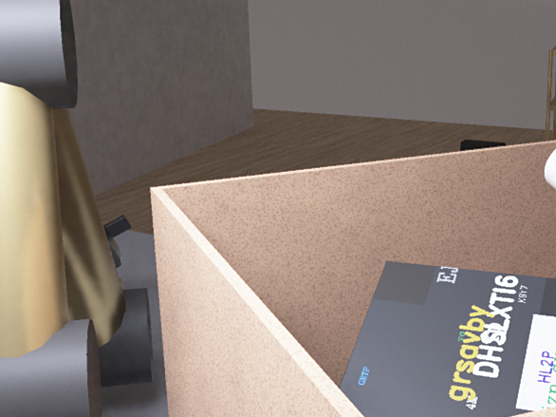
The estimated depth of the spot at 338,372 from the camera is 0.549 meters.
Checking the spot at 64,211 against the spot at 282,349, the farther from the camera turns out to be the spot at 64,211.
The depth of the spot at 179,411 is 0.482 meters.
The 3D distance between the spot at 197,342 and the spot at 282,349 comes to 0.139 meters.
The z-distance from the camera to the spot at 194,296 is 0.403 meters.
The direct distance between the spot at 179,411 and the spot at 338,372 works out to 0.116 meters.
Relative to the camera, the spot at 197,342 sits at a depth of 0.407 meters.
